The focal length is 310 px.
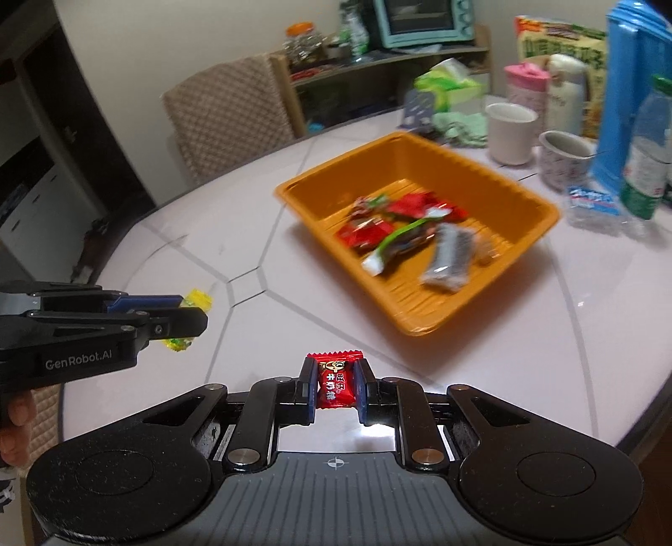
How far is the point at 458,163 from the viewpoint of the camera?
0.347 m

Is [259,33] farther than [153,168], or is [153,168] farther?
[153,168]

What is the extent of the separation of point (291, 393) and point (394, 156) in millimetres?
415

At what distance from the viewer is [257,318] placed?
347 mm

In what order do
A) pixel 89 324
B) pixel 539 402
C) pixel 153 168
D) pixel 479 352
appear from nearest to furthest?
1. pixel 89 324
2. pixel 539 402
3. pixel 479 352
4. pixel 153 168

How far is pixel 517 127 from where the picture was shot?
0.362 m

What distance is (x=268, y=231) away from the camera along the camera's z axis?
444mm

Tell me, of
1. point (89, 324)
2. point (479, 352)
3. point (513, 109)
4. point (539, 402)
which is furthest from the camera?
point (513, 109)

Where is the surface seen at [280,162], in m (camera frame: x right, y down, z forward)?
(-0.109, -0.253, 0.583)

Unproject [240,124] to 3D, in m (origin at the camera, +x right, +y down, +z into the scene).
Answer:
(-0.363, -0.632, 1.047)

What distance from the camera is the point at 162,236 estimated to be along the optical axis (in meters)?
0.526

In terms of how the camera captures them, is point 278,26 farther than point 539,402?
Yes

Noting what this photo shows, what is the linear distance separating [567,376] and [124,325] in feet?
1.090

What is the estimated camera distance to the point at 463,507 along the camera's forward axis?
4.1 centimetres

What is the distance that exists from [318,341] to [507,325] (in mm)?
189

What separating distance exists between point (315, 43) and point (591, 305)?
1234mm

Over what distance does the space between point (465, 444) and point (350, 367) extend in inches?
2.62

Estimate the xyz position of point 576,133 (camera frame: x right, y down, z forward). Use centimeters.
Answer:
(40.1, -26.1, 35.8)

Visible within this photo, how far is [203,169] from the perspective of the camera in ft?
3.614

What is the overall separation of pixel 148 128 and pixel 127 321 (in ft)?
4.656

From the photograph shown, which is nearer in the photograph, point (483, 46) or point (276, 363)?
point (276, 363)

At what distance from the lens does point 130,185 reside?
2397 mm

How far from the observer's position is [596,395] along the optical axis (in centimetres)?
20.0
